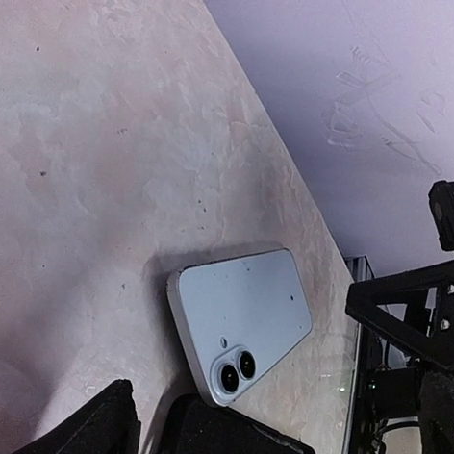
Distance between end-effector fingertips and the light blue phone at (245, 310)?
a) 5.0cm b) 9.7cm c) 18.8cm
b)
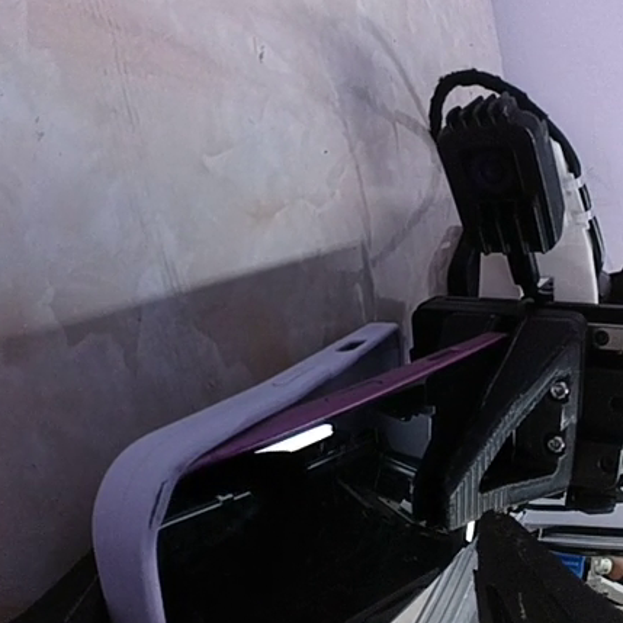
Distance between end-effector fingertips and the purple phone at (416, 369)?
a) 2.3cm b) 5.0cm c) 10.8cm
b)
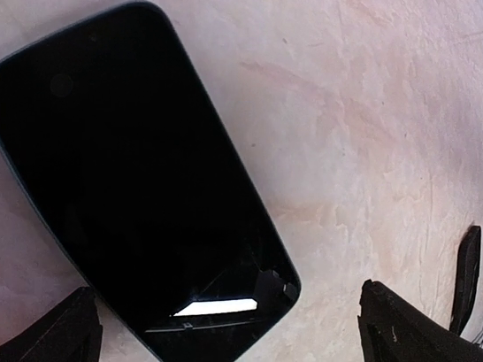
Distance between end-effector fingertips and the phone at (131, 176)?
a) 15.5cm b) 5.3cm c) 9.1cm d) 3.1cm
b)
